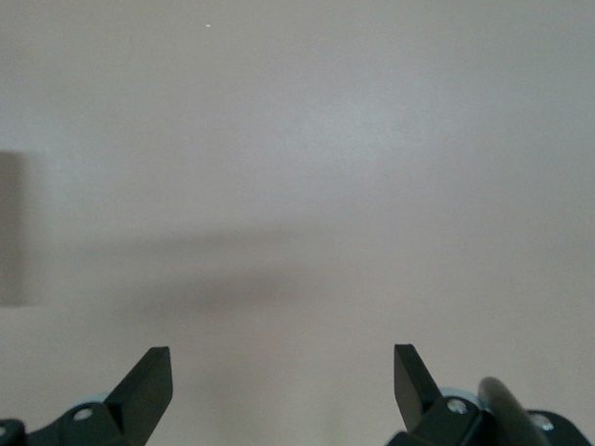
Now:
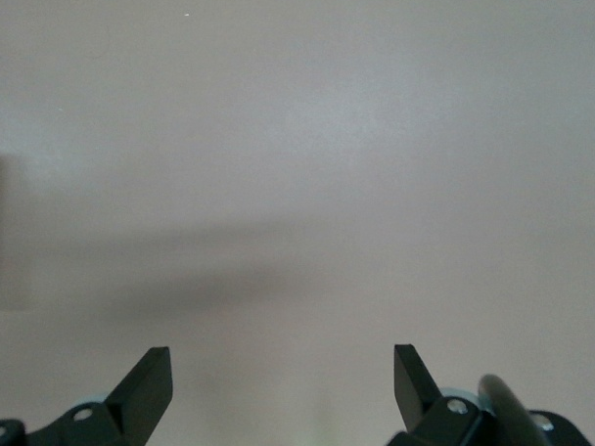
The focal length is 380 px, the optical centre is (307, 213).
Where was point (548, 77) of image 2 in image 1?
[565, 94]
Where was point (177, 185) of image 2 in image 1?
[194, 189]
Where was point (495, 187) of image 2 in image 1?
[508, 201]
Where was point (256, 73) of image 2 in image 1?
[276, 82]
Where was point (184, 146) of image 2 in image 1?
[202, 151]
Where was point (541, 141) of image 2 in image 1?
[556, 157]
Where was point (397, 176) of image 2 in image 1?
[411, 188]
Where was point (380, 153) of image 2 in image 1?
[395, 164]
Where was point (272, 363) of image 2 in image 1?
[280, 369]
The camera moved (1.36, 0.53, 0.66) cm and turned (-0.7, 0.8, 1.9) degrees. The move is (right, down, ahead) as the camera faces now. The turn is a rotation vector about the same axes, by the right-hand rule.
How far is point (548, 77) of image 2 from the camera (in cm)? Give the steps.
In image 1: (565, 94)
Lens distortion: small
Without the rotation = (565, 94) rotated by (0.7, -0.8, -1.9) degrees = (554, 82)
Parallax in x = 554 - 548 = 6 px, too small to triangulate
Estimated depth: about 59.7 cm
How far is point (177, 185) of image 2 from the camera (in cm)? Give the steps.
In image 1: (194, 189)
Lens distortion: small
Without the rotation = (194, 189) rotated by (0.7, -0.8, -1.9) degrees = (187, 188)
Parallax in x = 187 - 177 = 10 px
Pixels from centre = 187 - 307 = -120 px
Depth = (focal length * move right - pixels from centre * move ahead) / parallax = (380 * 1.36 - (-120) * 0.66) / 10 = (516.8 - (-79.2)) / 10 = 596 / 10 = 59.6 cm
